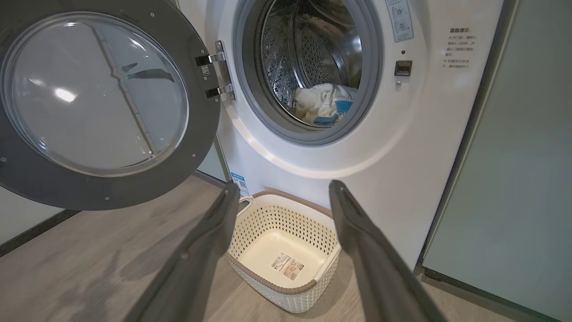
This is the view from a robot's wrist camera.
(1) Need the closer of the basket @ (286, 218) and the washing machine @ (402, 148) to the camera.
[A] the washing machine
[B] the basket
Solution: [A] the washing machine
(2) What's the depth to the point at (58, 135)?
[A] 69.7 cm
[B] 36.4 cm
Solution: [B] 36.4 cm
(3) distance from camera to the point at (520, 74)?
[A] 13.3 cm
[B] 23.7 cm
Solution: [B] 23.7 cm
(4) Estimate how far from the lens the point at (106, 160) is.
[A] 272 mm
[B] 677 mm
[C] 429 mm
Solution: [C] 429 mm
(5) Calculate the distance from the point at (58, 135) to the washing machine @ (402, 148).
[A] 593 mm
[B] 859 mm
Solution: [A] 593 mm
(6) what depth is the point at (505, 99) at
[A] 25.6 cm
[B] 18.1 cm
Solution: [A] 25.6 cm
